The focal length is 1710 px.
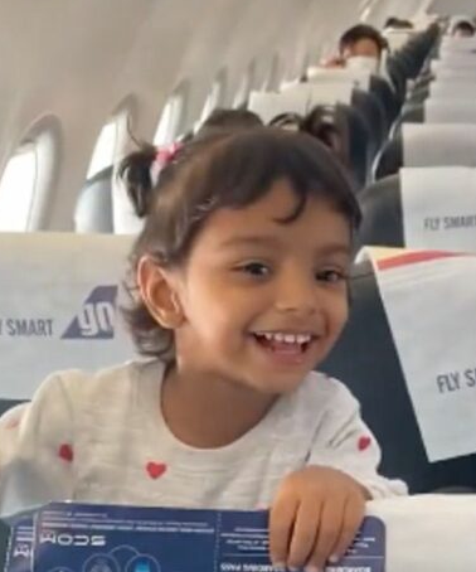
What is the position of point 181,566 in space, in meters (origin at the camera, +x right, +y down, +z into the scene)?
(-0.04, 0.20, 1.20)

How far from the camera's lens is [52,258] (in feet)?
8.53

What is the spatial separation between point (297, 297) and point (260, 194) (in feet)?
0.45

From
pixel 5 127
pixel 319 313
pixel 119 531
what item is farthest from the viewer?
pixel 5 127

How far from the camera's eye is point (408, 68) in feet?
39.8

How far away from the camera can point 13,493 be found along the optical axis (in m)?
1.94

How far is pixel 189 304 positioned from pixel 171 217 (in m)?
0.10

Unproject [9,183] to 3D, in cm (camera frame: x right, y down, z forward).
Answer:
(-78, -35, 582)

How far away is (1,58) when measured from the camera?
473 cm

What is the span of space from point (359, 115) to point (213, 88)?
382 cm

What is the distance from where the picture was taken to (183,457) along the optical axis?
6.35 ft

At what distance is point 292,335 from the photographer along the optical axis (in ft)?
6.01

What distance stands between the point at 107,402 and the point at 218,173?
0.98ft

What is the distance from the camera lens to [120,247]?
261cm

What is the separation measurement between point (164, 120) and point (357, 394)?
588 cm

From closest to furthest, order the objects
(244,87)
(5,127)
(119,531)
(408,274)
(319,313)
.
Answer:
(119,531), (319,313), (408,274), (5,127), (244,87)

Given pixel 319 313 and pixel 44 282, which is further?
pixel 44 282

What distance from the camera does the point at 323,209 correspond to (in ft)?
6.19

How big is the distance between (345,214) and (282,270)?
0.38 feet

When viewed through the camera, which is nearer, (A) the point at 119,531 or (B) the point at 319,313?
(A) the point at 119,531

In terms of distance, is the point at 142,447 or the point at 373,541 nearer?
the point at 373,541

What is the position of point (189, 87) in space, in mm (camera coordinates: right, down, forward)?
(-245, -1001, 8619)

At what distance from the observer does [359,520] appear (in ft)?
4.17
